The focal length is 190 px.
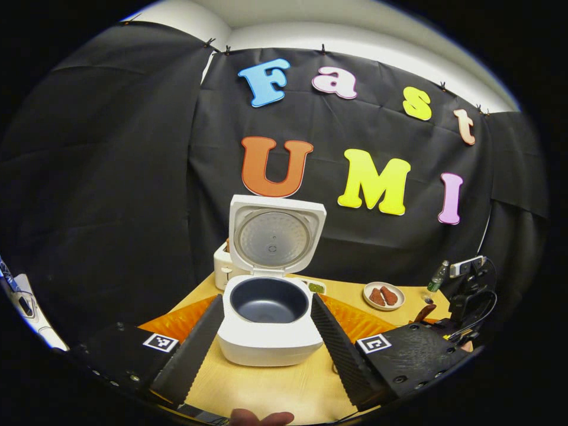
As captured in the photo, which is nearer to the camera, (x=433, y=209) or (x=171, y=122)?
(x=171, y=122)

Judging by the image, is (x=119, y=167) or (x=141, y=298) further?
(x=141, y=298)

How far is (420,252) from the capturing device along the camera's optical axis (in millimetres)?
756

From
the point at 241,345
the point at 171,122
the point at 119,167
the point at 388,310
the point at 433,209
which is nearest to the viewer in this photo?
the point at 241,345

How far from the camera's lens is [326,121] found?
725mm

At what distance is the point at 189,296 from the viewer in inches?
19.49

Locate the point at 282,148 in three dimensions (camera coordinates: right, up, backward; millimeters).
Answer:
(-4, 311, -764)

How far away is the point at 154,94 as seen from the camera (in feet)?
1.527

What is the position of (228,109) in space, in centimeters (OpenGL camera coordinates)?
(-25.2, 55.1, -73.4)

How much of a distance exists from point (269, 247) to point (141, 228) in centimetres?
52.8

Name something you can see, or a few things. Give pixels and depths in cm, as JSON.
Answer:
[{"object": "open rice cooker", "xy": [268, 319], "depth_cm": 43.6}]

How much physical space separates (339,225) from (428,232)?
47.6cm

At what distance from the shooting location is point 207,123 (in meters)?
0.729

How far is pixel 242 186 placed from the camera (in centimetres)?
80.4

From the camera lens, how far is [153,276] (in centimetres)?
63.8

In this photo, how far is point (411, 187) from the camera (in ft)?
2.385

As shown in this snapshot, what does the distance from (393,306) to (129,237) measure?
1.030 metres

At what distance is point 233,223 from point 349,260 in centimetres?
61.5
